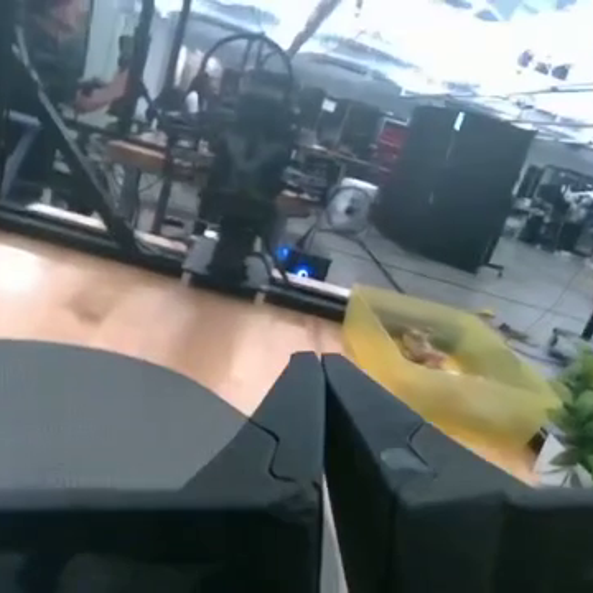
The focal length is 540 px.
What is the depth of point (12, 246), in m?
0.69
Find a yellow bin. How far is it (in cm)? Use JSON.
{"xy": [490, 402], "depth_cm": 53.3}
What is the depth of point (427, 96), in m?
4.60
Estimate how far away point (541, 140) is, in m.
4.55
